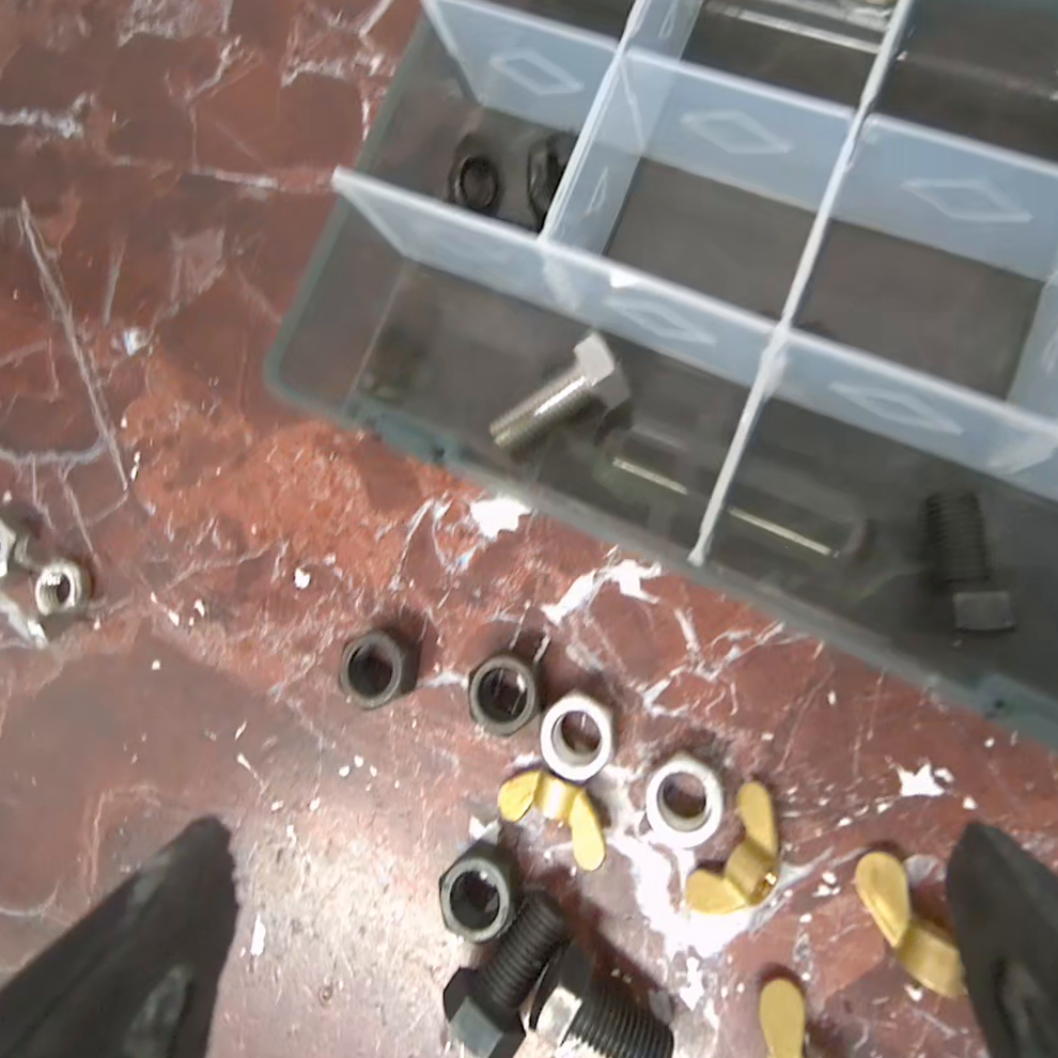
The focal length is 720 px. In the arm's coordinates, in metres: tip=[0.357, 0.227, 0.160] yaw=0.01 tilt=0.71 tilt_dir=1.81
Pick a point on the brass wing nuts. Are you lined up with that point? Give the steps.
Brass wing nuts: at (738, 870)
Spot straight below the gripper: (660, 714)
Gap right in the picture ≈ 0.024 m
Gap up in the picture ≈ -0.039 m
Picture right, in the arm's axes = (cos(yaw), sin(yaw)) = (cos(0.01), sin(0.01)) = (1.000, 0.010)
Picture up, in the arm's axes = (-sin(yaw), cos(yaw)) = (-0.010, 1.000)
Move = gap right × picture right + gap up × picture up = 0.024 × (1.000, 0.010) + (-0.039) × (-0.010, 1.000) = (0.024, -0.039) m
Target = tip + move = (0.357, 0.227) + (0.024, -0.039) = (0.381, 0.188) m
Distance to move = √(0.024² + (-0.039)²) = 0.046 m
Lined up (within 0.02 m)? 0.046 ≥ 0.02, so no
